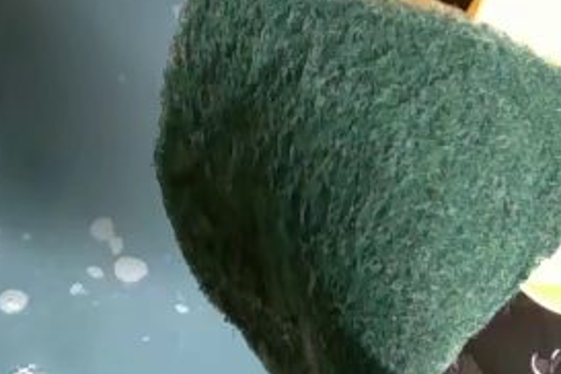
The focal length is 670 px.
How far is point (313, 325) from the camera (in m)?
0.083
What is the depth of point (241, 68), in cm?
8.6
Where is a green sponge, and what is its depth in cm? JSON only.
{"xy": [389, 157], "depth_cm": 8.2}
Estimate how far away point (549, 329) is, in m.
0.337
